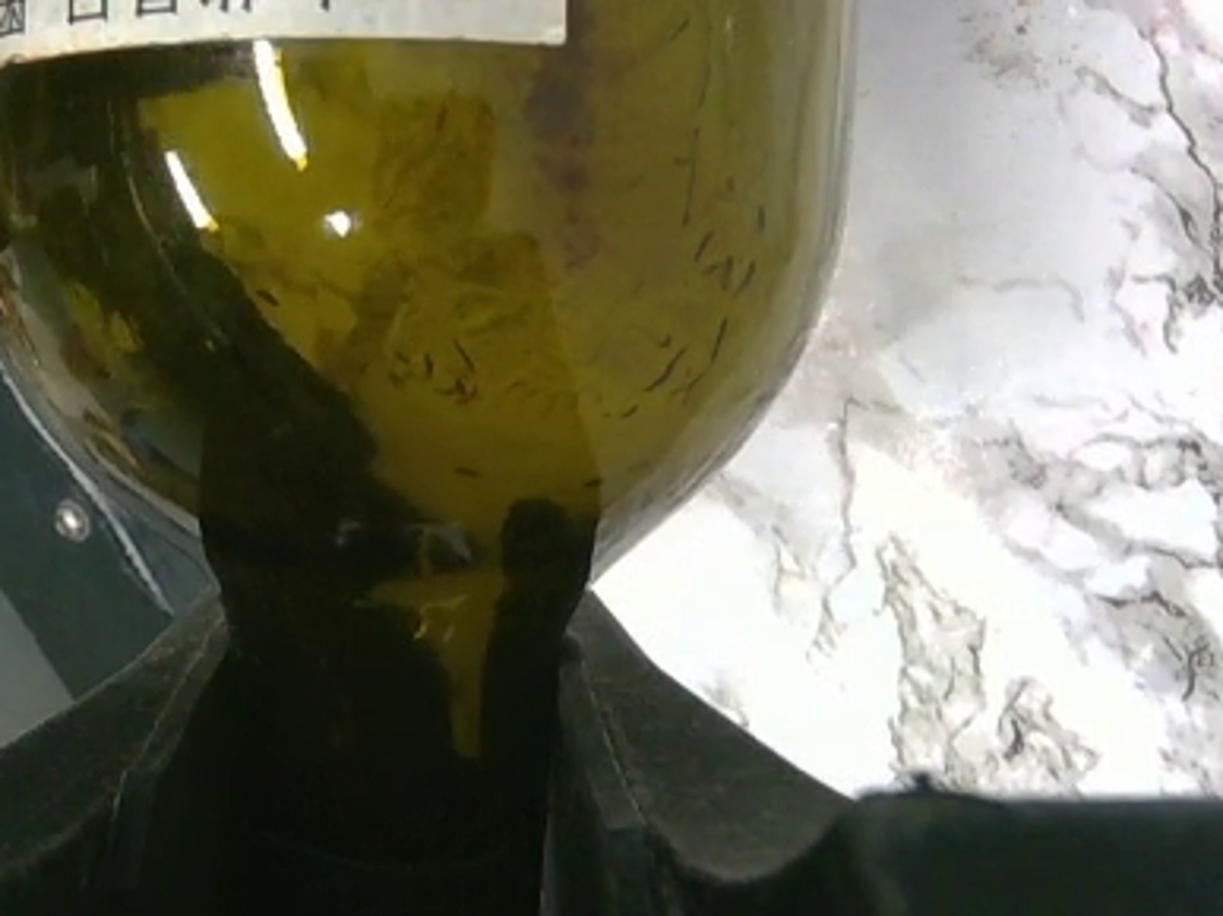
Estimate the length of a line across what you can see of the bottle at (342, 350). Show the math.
Physical size ~ 6.2 cm
Edge pixels: (1, 350), (797, 350)
Size in pixels = 797 - 1 = 796 px
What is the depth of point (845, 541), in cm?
27.0
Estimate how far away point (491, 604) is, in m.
0.094
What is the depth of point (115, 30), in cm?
7.5
